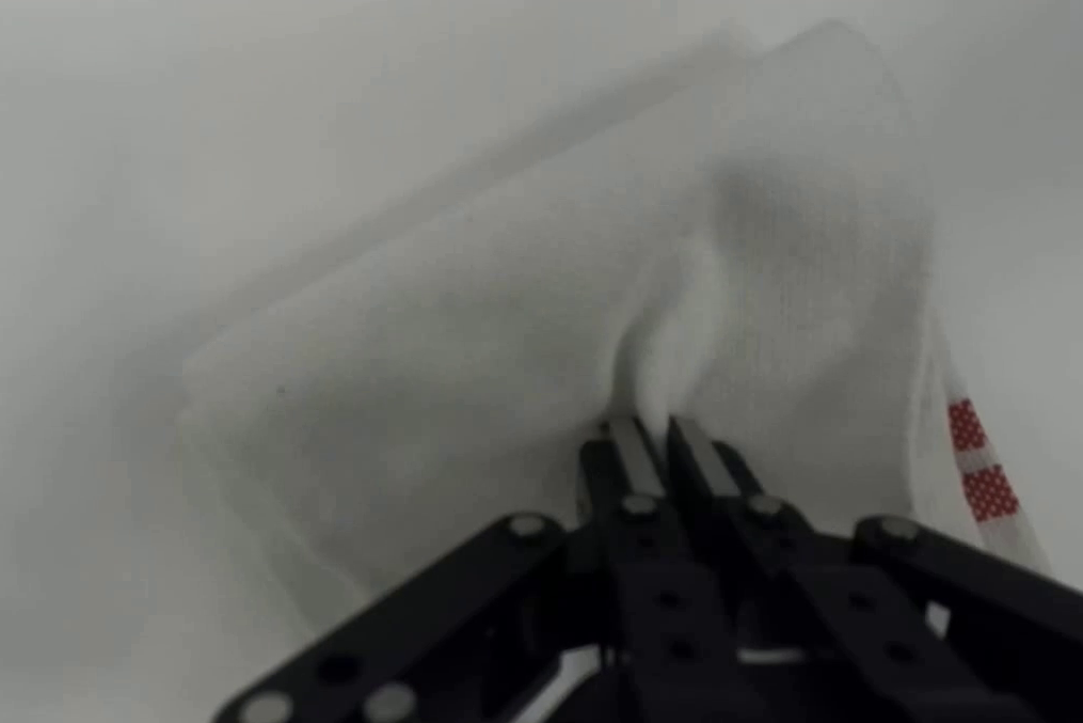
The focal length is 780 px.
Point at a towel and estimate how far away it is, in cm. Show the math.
Pixel: (680, 273)
Opposite edges: (214, 516), (929, 299)
Size in pixels = √((929 − 214)² + (516 − 299)²) = 747 px
Real size ≈ 16.1 cm
Distance from the camera = focal length × real size ÷ size in pixels = 780 × 16.1 ÷ 747 = 16.8 cm
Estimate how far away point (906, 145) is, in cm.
15.8
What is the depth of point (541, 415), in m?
0.171
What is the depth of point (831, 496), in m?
0.171
